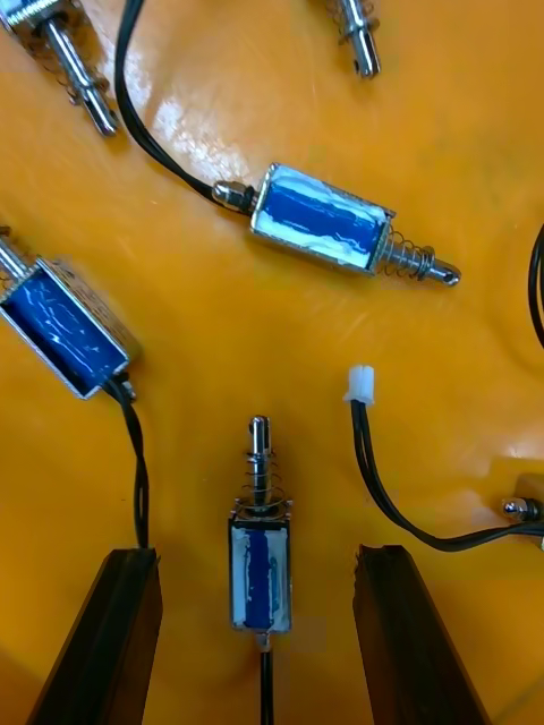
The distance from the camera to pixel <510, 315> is 12 centimetres.
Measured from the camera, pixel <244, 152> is 11 centimetres away.
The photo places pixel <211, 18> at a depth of 10 centimetres.
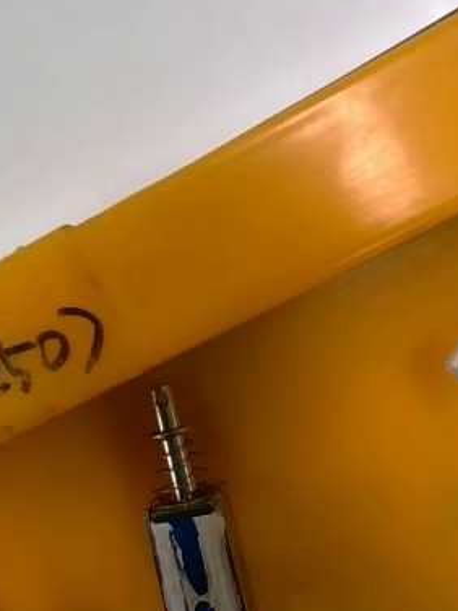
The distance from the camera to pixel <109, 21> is 12 centimetres.
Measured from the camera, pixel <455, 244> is 13 centimetres away.
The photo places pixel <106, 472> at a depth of 13 centimetres.
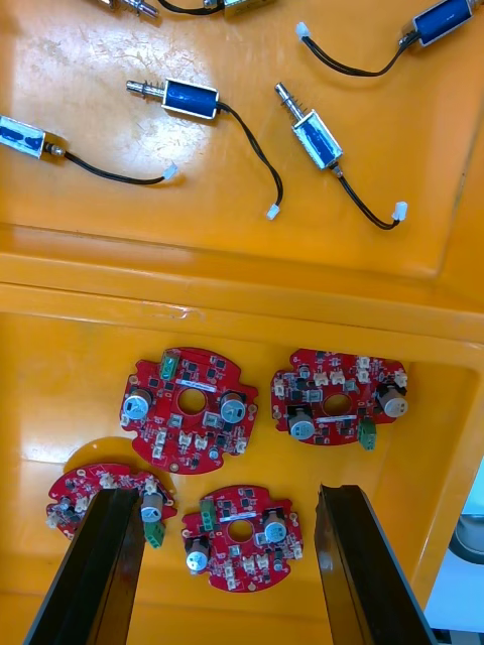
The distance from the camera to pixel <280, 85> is 22 centimetres.
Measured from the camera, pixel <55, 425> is 29 centimetres away.
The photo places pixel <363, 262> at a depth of 26 centimetres.
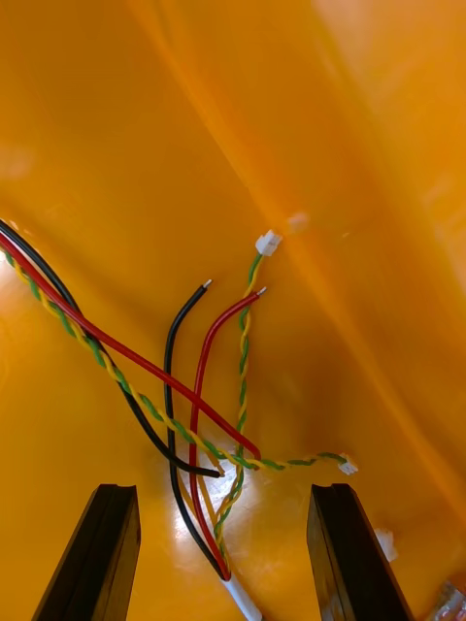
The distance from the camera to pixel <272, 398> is 11 centimetres.
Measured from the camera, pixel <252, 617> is 13 centimetres away.
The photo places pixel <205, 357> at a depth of 10 centimetres.
